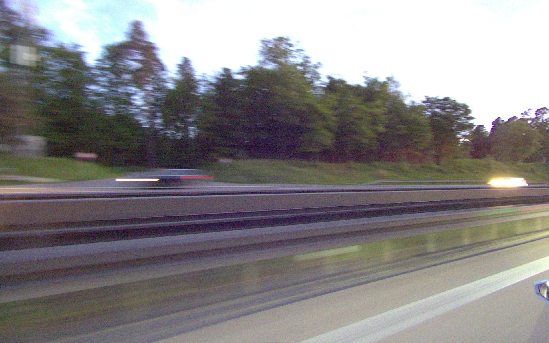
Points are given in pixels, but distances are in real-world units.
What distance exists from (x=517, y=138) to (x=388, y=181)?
56575 millimetres

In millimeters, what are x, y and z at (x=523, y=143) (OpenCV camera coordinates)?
(65490, -7746, 74554)

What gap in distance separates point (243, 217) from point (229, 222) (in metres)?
0.26

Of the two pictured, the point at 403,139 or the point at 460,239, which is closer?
the point at 460,239

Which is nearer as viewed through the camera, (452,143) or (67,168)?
(67,168)

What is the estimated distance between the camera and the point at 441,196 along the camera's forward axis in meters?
5.46

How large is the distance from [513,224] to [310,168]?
31511 millimetres

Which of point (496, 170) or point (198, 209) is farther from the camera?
point (496, 170)

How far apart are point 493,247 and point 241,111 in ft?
116

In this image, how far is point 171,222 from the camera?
420 cm

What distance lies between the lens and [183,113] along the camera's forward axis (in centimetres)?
6605

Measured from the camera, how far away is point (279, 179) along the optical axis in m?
33.9

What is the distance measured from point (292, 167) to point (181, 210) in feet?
114

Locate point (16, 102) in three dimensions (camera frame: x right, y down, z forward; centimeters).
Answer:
(-2223, -580, 2402)

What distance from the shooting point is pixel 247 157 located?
3803cm

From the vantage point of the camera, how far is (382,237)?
4.22 meters

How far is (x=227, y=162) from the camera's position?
3409 cm

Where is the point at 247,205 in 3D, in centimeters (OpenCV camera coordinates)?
(-35, 36, 333)

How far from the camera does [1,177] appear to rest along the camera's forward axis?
22.2 meters

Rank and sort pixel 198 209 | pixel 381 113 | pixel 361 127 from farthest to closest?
pixel 381 113
pixel 361 127
pixel 198 209

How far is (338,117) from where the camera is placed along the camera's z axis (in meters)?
40.1

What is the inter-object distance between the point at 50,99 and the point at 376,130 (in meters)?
56.5

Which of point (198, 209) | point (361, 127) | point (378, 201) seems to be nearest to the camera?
point (198, 209)
